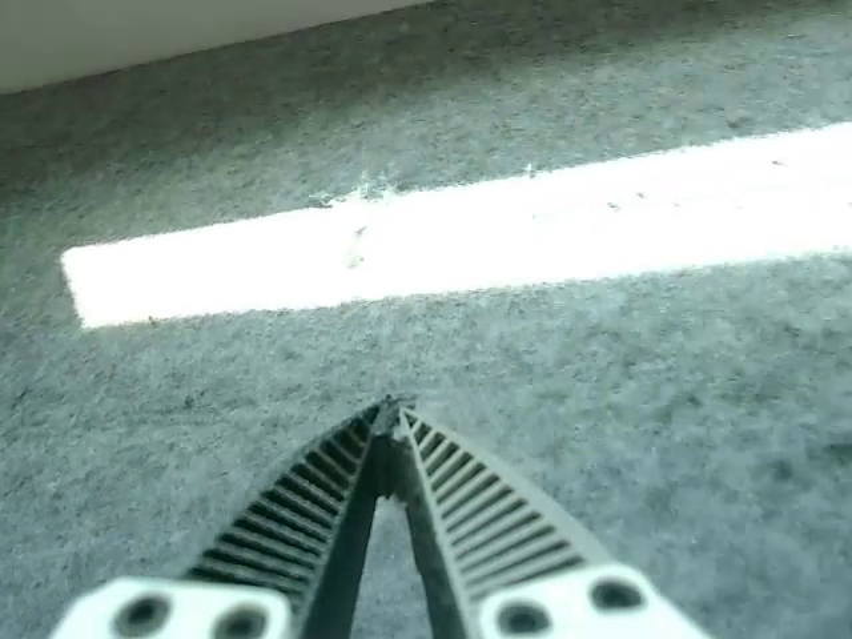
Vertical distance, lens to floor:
0.20 meters
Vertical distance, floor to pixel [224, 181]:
0.00 meters
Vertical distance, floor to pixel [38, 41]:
0.03 meters
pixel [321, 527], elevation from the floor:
0.11 meters
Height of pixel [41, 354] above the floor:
0.00 meters
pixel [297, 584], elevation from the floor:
0.12 meters
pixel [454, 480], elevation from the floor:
0.11 meters
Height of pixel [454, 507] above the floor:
0.11 meters
